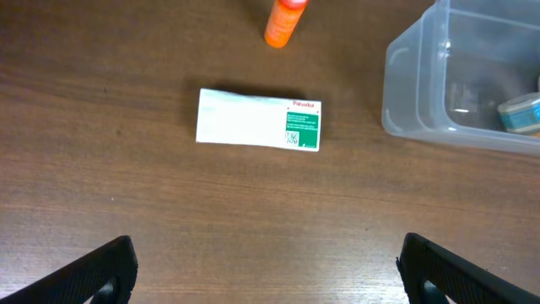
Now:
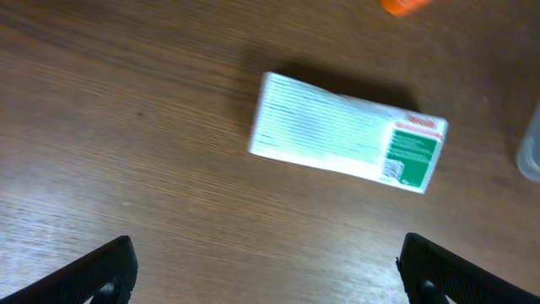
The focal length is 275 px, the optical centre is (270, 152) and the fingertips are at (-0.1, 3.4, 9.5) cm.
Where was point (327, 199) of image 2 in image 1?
[259, 172]
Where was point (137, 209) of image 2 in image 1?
[121, 202]
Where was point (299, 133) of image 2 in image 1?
[226, 123]
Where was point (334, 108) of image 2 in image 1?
[246, 104]
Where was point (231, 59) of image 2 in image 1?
[177, 88]
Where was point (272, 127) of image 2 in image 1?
[208, 121]
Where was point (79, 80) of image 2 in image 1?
[75, 116]
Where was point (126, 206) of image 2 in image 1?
[112, 201]
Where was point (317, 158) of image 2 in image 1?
[240, 136]
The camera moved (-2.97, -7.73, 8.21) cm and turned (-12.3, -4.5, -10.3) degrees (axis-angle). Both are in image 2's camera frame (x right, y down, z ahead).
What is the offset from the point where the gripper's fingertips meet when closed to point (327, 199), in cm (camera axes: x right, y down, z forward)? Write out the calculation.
In image 1: (259, 172)
Lens distortion: small
Without the rotation = (259, 172) rotated by (12.3, 4.5, 10.3) degrees = (282, 113)
Disparity in y = 113 - 199 = -86 px
Pixels from centre = 113 - 152 = -39 px
Depth = (focal length · move down - pixels from centre · move ahead) / disparity = (275 · (-7.73) - (-39) · 8.21) / (-86) = (-2125.75 - (-320.19)) / (-86) = -1805.56 / (-86) = 21.0 cm
Right of the camera = (x - centre x) · depth / focal length = (327 - 270) · 21.0 / 275 = 4.4 cm
Down from the camera = (y - centre y) · depth / focal length = (199 - 152) · 21.0 / 275 = 3.6 cm
Offset = (right, down, depth) - fingertips = (4.4, 3.6, 21.0) - (-0.1, 3.4, 9.5) = (4.5, 0.2, 11.5) cm
Is that point where the fingertips would close? no
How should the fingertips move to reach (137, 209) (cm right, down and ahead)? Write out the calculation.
In image 1: (121, 202)
Lens distortion: small
Without the rotation = (121, 202) rotated by (12.3, 4.5, 10.3) degrees = (148, 118)
Disparity in y = 118 - 209 = -91 px
Pixels from centre = 118 - 152 = -34 px
Depth = (focal length · move down - pixels from centre · move ahead) / disparity = (275 · (-7.73) - (-34) · 8.21) / (-91) = (-2125.75 - (-279.14)) / (-91) = -1846.61 / (-91) = 20.3 cm
Right of the camera = (x - centre x) · depth / focal length = (137 - 270) · 20.3 / 275 = -9.8 cm
Down from the camera = (y - centre y) · depth / focal length = (209 - 152) · 20.3 / 275 = 4.2 cm
Offset = (right, down, depth) - fingertips = (-9.8, 4.2, 20.3) - (-0.1, 3.4, 9.5) = (-9.7, 0.8, 10.8) cm
Is that point where the fingertips would close? no
